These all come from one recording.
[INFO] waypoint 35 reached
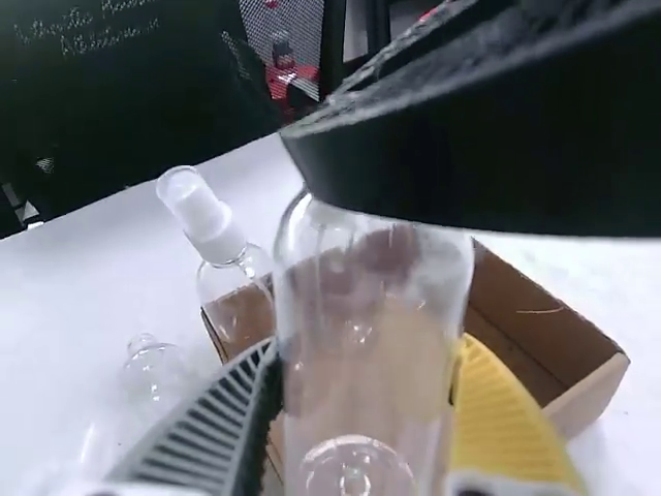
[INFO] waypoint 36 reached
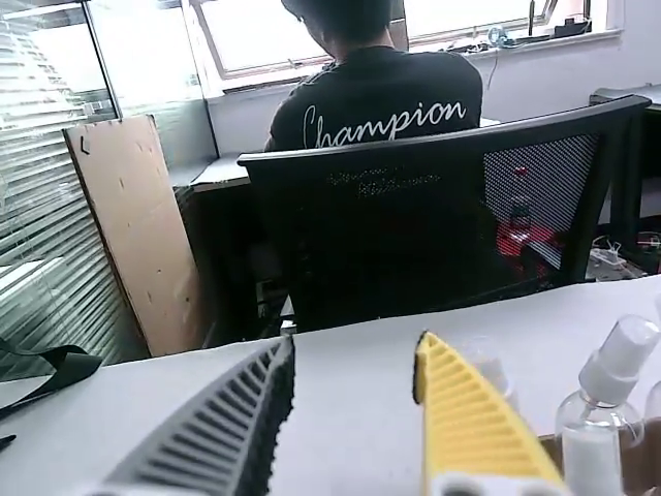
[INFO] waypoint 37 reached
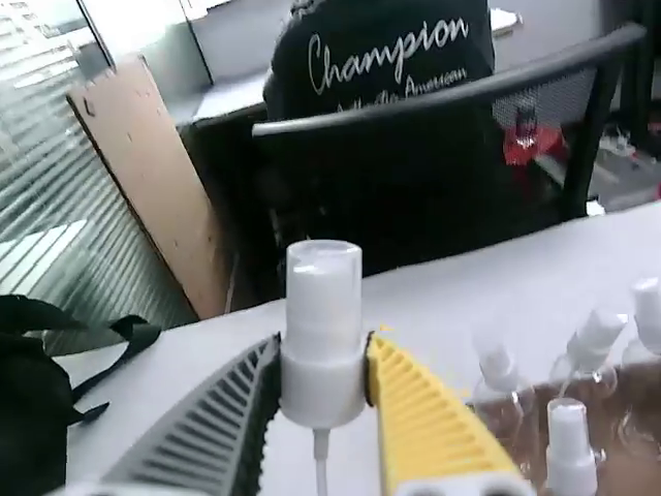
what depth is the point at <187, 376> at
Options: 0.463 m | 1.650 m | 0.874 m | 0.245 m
0.463 m

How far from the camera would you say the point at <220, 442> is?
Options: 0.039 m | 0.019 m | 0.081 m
0.081 m

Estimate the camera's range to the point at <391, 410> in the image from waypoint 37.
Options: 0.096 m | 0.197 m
0.096 m

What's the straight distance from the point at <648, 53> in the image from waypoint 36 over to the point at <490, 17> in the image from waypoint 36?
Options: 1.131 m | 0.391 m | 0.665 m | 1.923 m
0.665 m

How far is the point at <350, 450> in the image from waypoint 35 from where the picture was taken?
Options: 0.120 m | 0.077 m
0.120 m

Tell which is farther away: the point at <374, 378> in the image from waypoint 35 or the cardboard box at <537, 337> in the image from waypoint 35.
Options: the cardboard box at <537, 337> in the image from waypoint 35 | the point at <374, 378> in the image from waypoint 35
the cardboard box at <537, 337> in the image from waypoint 35

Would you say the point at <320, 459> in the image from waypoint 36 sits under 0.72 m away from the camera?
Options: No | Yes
Yes

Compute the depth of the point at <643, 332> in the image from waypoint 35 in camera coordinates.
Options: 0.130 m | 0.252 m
0.252 m

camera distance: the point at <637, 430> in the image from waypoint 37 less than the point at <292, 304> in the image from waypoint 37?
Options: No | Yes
No

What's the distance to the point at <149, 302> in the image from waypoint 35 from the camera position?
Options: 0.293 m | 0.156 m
0.293 m

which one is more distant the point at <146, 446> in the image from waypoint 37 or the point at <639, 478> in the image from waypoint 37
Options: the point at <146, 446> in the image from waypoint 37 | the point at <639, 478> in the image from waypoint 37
the point at <639, 478> in the image from waypoint 37

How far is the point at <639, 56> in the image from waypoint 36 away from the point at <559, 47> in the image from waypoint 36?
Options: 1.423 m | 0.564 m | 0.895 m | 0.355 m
0.355 m

